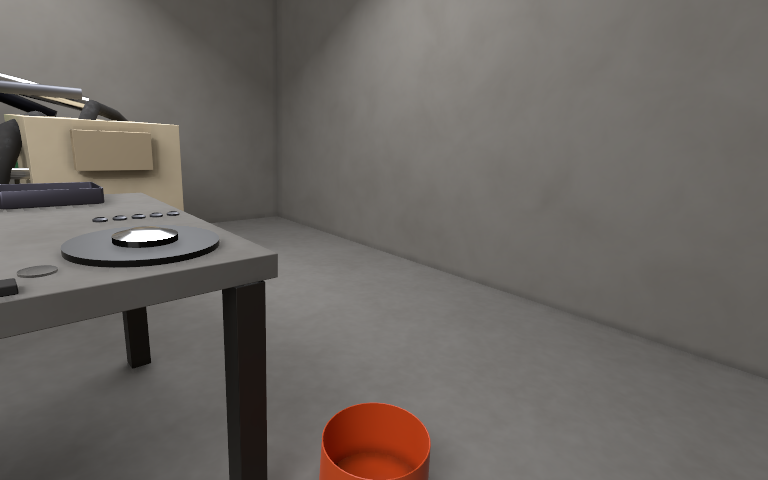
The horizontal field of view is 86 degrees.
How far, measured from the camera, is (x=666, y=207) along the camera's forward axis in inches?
69.69

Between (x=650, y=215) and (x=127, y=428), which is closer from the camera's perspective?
(x=127, y=428)

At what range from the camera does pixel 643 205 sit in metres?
1.830

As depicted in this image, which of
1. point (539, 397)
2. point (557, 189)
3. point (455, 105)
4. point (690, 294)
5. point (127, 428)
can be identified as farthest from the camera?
point (455, 105)

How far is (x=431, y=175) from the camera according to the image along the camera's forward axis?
2637 millimetres

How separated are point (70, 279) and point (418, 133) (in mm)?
2295

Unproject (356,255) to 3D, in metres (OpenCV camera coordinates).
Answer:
(-0.194, 0.109, 2.903)

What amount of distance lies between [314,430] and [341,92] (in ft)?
8.441

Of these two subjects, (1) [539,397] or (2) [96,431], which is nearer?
(2) [96,431]

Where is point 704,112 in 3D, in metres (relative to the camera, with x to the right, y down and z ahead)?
(1.277, -0.508, 1.638)

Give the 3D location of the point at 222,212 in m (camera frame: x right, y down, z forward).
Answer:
(-1.425, -0.243, 3.630)

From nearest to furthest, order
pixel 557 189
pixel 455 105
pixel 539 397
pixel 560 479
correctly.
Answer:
pixel 560 479
pixel 539 397
pixel 557 189
pixel 455 105

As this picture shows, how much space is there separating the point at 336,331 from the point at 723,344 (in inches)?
63.26

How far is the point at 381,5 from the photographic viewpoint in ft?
8.992

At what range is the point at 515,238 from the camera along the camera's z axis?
2.285 meters

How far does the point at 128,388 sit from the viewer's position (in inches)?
51.83

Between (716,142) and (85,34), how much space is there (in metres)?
3.584

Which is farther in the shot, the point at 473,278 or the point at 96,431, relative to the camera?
the point at 473,278

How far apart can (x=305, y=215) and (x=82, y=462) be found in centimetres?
277.8

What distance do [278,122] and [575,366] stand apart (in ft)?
10.501

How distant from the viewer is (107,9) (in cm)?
275.9

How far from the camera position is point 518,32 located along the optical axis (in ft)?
6.953

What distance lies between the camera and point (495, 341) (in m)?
1.779
